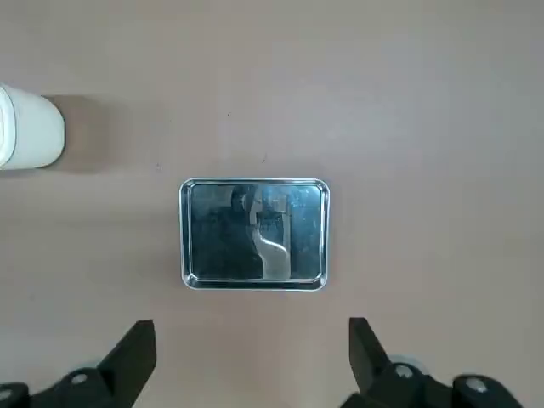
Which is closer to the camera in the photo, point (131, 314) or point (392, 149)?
point (392, 149)

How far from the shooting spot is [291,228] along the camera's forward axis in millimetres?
595

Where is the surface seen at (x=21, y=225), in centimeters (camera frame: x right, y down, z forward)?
(-47.0, 3.8, 61.0)

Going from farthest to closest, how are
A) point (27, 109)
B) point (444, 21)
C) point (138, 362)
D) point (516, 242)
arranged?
1. point (516, 242)
2. point (444, 21)
3. point (27, 109)
4. point (138, 362)

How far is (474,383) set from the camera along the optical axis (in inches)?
3.49

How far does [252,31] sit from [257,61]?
0.050 metres

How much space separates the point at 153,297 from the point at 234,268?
0.167 meters

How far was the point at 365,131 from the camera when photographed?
0.576 m

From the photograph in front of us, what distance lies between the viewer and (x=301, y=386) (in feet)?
2.092

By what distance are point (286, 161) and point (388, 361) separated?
0.497 m

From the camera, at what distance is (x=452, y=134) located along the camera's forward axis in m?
0.572

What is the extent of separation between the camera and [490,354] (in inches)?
24.40

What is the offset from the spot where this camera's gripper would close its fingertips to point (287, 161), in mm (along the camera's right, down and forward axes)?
(34, -134, 431)

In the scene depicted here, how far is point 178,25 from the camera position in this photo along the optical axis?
56.0cm

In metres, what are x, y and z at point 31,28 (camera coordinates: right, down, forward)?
(-0.417, -0.306, 0.566)

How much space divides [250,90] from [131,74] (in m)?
0.211

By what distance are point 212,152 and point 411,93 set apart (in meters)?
0.361

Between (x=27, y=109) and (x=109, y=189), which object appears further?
(x=109, y=189)

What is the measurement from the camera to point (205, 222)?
597 millimetres

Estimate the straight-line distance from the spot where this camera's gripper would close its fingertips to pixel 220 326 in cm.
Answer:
51.2

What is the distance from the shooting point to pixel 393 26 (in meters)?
0.552

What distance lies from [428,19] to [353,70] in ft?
0.492

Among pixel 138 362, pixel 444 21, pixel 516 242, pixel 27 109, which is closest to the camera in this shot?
pixel 138 362

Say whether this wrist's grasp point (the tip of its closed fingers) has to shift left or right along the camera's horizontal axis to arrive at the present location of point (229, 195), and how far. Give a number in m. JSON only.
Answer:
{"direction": "left", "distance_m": 0.070}

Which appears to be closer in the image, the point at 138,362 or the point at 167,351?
the point at 138,362

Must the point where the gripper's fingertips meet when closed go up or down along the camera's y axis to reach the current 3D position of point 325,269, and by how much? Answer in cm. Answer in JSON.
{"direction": "down", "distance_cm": 6.3}

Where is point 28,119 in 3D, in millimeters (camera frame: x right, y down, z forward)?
(-366, -129, 488)
